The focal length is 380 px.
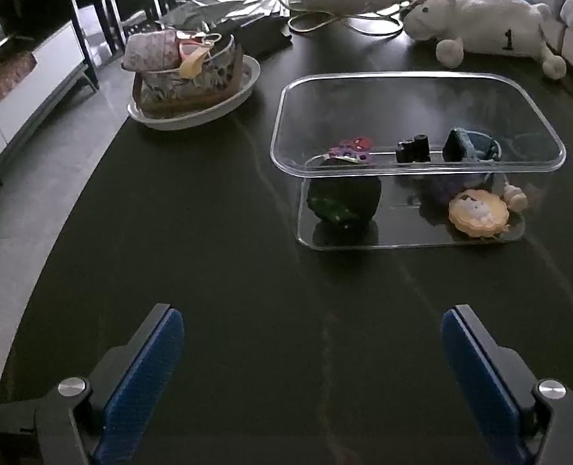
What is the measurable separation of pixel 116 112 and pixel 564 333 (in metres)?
1.670

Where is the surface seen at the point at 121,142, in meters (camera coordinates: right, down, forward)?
(-0.241, -0.127, 0.510)

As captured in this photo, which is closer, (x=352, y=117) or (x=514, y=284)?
(x=514, y=284)

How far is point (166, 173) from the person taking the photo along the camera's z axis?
441mm

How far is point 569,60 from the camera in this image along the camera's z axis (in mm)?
1013

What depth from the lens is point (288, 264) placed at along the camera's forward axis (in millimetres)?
331

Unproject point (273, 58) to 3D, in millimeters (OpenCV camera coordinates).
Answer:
(-26, -301, 619)

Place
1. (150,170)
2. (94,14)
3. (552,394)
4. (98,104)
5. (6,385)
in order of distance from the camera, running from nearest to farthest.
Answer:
(552,394)
(6,385)
(150,170)
(98,104)
(94,14)

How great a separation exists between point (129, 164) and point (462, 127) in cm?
40.8

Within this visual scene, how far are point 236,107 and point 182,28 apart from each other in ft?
0.648

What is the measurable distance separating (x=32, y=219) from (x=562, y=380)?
1385 mm

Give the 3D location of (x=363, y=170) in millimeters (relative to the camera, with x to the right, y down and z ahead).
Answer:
(52, -42, 257)

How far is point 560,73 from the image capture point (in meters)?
0.472

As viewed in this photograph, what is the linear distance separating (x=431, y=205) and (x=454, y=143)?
0.229 ft

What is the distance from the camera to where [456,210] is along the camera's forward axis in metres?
0.322

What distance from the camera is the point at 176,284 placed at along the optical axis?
33.4cm

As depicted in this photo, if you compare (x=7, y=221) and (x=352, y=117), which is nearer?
(x=352, y=117)

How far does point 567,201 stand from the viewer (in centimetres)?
32.5

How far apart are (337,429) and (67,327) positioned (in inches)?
10.10

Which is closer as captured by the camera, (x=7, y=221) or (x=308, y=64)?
(x=308, y=64)

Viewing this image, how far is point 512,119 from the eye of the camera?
328mm

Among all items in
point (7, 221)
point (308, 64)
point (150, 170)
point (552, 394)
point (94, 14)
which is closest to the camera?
point (552, 394)

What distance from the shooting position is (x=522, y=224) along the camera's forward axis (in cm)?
31.6
